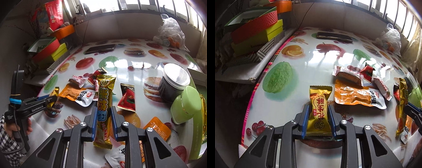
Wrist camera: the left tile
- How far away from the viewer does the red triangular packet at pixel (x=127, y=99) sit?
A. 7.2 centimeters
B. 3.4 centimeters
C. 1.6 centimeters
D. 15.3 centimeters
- D.
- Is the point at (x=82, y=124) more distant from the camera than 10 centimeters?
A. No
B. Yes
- A.
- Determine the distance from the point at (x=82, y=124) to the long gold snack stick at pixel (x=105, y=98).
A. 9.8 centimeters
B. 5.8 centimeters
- B.
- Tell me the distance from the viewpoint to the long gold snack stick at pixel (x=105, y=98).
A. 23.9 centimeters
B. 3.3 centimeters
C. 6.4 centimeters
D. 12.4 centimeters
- D.
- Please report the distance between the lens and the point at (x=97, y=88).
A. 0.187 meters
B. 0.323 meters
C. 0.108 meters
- A.
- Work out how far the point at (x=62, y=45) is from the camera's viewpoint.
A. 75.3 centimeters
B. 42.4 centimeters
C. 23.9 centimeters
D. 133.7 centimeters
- B.
